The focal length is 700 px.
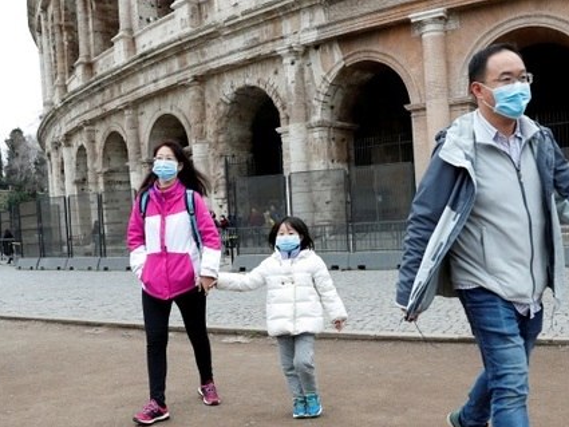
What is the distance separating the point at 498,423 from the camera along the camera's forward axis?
293 cm

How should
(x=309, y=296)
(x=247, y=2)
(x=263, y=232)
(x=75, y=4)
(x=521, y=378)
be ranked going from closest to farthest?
(x=521, y=378) → (x=309, y=296) → (x=263, y=232) → (x=247, y=2) → (x=75, y=4)

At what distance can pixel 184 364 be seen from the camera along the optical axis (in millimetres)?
6585

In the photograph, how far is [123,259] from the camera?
1989cm

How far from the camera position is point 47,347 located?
8.13 m

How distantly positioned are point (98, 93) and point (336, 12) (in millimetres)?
12596

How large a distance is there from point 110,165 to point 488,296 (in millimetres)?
27299

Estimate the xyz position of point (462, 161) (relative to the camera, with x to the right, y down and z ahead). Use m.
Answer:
(0.78, -0.23, 3.05)

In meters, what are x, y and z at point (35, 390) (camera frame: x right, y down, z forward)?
(-2.09, 1.48, 6.03)

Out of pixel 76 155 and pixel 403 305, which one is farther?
pixel 76 155

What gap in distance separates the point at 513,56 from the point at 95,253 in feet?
63.2

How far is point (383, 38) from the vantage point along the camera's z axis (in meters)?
18.1

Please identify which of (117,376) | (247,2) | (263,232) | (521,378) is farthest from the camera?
(247,2)

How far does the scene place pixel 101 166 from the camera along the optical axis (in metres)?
29.1

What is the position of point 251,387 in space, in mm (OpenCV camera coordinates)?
(-264, 1386, 5616)

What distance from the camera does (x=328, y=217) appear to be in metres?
16.0

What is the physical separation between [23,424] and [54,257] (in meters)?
18.7

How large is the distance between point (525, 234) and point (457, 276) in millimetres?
360

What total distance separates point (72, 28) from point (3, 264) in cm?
1107

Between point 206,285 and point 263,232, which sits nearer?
point 206,285

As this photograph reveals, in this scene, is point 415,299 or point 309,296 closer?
point 415,299

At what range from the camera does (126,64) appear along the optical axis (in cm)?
2448

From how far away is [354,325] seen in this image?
7787 millimetres
